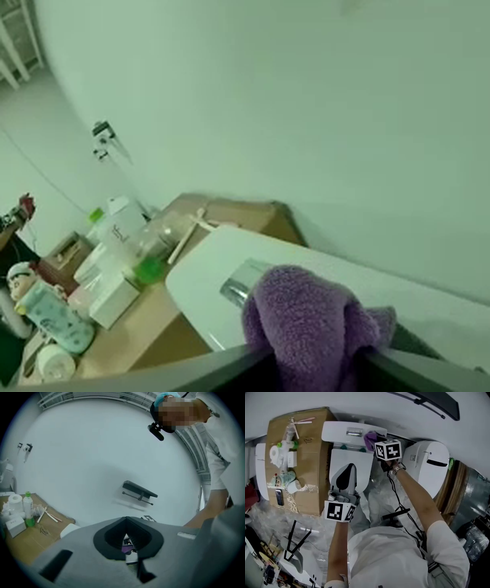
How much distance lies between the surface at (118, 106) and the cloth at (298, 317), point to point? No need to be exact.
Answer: about 118 centimeters
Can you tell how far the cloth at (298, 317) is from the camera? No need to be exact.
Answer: about 8 centimeters
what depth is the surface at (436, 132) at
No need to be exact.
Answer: about 18 centimeters
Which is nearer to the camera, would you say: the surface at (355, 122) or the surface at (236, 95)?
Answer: the surface at (355, 122)
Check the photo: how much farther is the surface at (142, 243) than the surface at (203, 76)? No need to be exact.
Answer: about 19 centimeters
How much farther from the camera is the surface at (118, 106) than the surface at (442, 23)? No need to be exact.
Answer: about 90 centimeters
